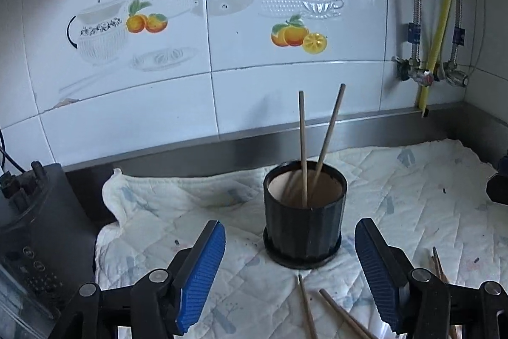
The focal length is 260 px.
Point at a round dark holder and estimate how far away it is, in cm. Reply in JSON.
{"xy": [299, 238], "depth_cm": 30.4}
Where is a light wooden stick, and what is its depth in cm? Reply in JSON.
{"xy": [304, 298], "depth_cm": 28.2}
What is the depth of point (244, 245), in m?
0.359
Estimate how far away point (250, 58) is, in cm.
38.7
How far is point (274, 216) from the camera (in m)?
0.302
